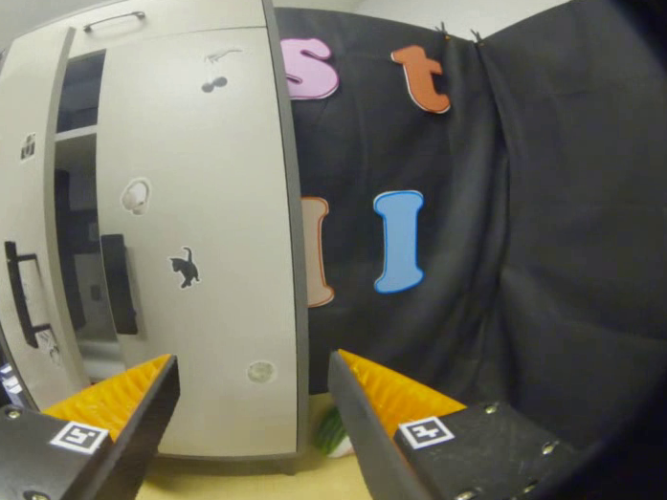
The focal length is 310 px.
Q1. Estimate the true distance between the point at (262, 454) and the point at (156, 97). I need it in centimeters.
A1. 69.8 cm

Q2. How far is it from the point at (197, 162) over to the point at (292, 403) in centimeters?
A2. 43.2 cm

Q3. Depth estimate for the point at (292, 403), please. I need it in centimeters.
A3. 43.1 cm

Q4. Work out how far the point at (262, 454) is from the camera's viewpoint. I need it in centimeters.
A4. 44.1 cm

Q5. Ranking the point at (416, 328) and the point at (197, 162) by distance from the camera, which comes out farther?
A5. the point at (416, 328)

Q6. Looking at this photo, what's the depth of the point at (156, 97) in centimeters?
A6. 31.6 cm

Q7. What depth does the camera see the point at (356, 215) at in centimeters?
A7. 81.9 cm

Q8. How far does the camera sit from the point at (503, 187) in centimeters?
A8. 93.3 cm

